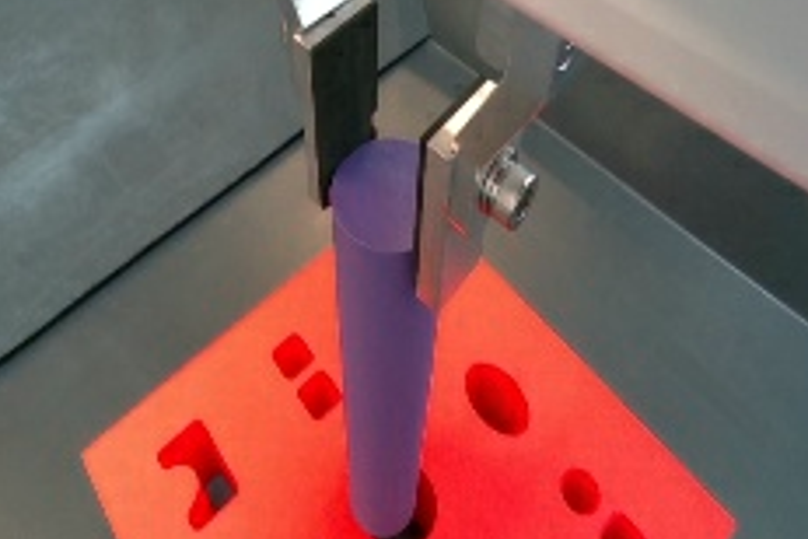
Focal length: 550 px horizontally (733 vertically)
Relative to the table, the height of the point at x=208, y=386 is 49 mm.
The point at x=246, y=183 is 0 mm above the table.
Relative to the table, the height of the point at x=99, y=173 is 38 mm.
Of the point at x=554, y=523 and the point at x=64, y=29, the point at x=554, y=523 is lower.
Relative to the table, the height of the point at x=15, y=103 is 75 mm.
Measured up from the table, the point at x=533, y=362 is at 50 mm.
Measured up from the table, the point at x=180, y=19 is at 70 mm.
